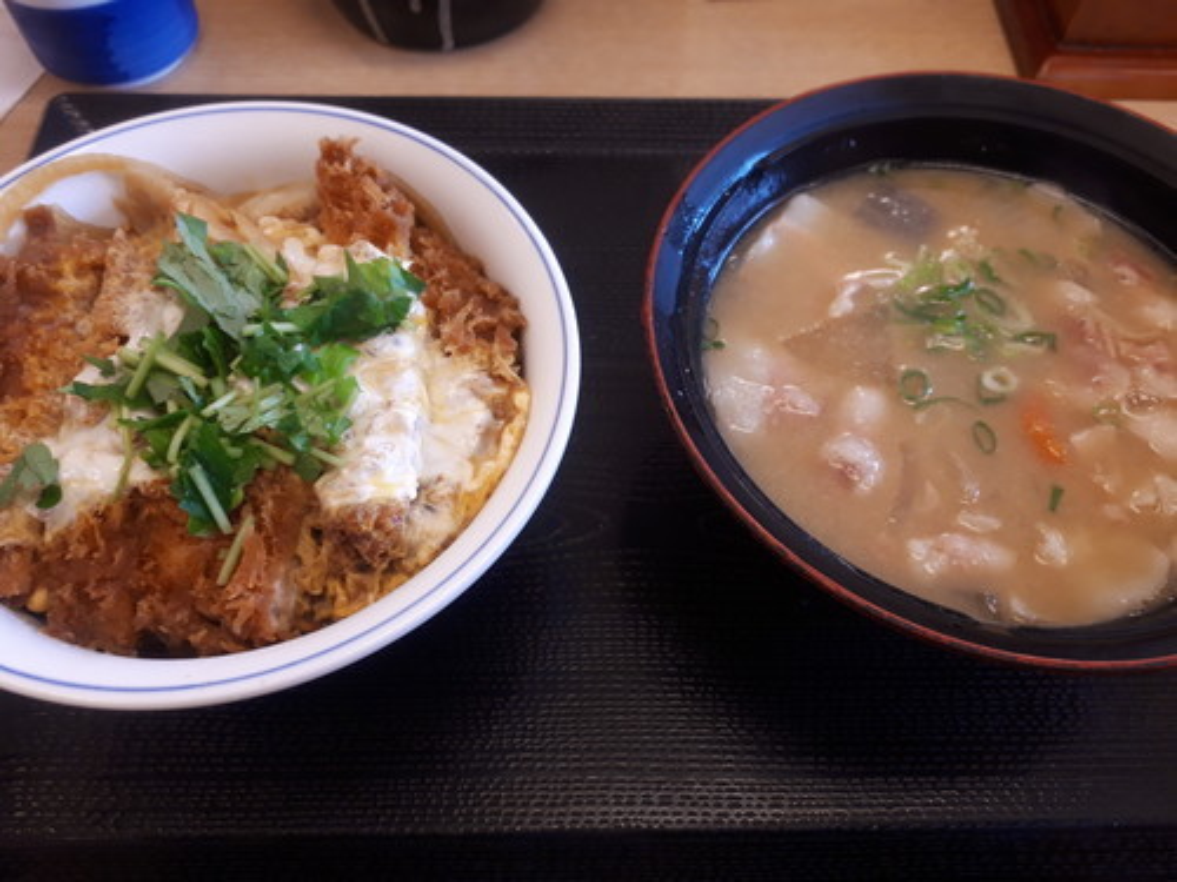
> What's the 3D distance the mitsuba leaf at pixel (356, 302) to the green herb garnish at pixel (245, 370)? Reply in plain English.
3.3 cm
> Could you check which is nearer to the camera, the green herb garnish at pixel (245, 370) or the spot at (592, 318)? Reply in plain English.
Going with the green herb garnish at pixel (245, 370).
> Taking depth into account, what's the distance between the spot at (314, 723) and the spot at (956, 379)? Reply in plain English.
Straight line: 20.6 cm.
> how far apart the spot at (502, 361) and the spot at (592, 318)
Reply in plain English.
Just about 7.1 cm.
> The mitsuba leaf at pixel (356, 302) is how far from the camera? Reply in plain English.
Close to 34.2 cm.
> How far does the camera sit from the spot at (956, 379)? Reply in plain English.
Somewhere near 38.3 cm.
> Depth estimate for the spot at (502, 361), please. Reply in plain English.
I'd estimate 35.5 cm.
